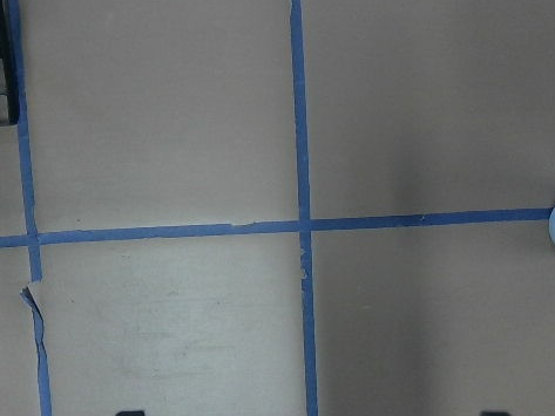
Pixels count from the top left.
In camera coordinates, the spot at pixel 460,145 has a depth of forty-seven centimetres.
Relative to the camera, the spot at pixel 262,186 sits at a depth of forty-seven centimetres.
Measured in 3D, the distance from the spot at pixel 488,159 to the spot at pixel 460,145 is three centimetres.
